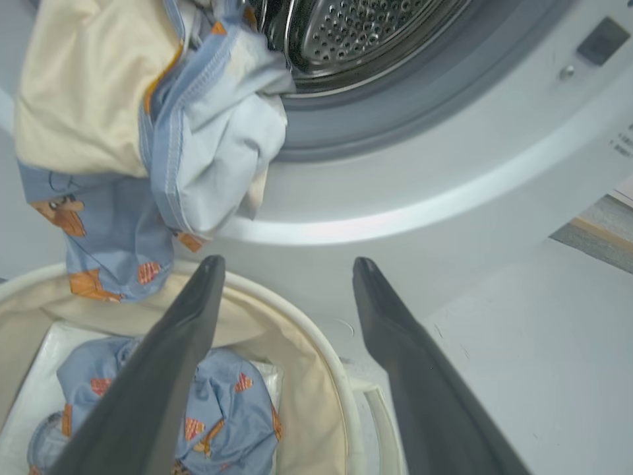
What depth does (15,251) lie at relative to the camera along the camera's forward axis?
0.317 metres

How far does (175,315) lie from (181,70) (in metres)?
0.170

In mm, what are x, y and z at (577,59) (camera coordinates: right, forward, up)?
(159, 195, 108)

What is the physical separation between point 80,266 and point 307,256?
0.190 m

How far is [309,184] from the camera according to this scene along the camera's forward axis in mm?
273

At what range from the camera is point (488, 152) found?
0.245 metres

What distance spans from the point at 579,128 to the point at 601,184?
0.194 feet

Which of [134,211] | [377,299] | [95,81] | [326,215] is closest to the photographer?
[377,299]

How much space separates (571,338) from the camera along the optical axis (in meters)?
0.839

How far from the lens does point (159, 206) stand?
8.05 inches

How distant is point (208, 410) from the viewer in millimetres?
301

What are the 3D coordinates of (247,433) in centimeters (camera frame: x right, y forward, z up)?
(-6.6, 31.1, -18.9)

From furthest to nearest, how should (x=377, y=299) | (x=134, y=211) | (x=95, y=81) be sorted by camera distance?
1. (x=134, y=211)
2. (x=95, y=81)
3. (x=377, y=299)

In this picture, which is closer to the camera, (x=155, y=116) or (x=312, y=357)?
(x=155, y=116)

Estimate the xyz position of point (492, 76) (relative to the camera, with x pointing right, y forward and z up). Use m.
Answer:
(0.111, 0.204, 0.102)

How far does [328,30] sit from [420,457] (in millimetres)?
531

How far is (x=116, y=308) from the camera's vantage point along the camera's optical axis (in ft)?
0.943

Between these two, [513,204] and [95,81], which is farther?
[513,204]

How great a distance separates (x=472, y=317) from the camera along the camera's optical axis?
28.63 inches

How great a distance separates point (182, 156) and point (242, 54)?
8.0 centimetres

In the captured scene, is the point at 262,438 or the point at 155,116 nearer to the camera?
the point at 155,116

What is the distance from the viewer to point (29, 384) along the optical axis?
259 mm

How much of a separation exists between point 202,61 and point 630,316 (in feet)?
4.654
